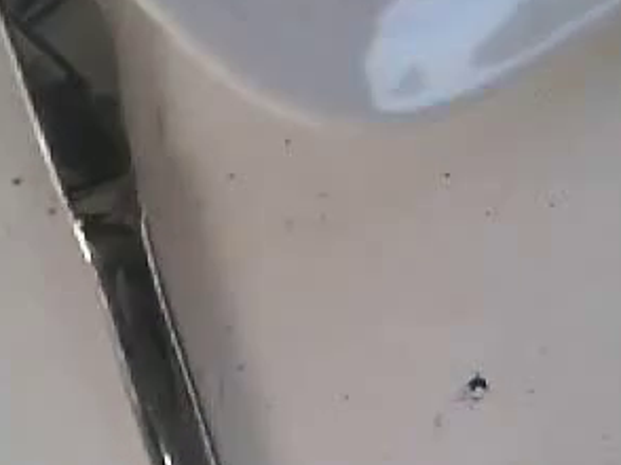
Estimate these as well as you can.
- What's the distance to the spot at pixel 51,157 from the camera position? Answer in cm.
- 15.1cm.
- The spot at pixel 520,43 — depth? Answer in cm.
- 15.8cm.
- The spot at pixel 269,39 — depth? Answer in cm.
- 15.1cm.
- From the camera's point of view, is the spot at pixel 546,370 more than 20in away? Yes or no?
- No.
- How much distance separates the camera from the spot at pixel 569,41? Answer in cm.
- 16.2cm.
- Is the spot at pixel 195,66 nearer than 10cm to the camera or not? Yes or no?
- No.
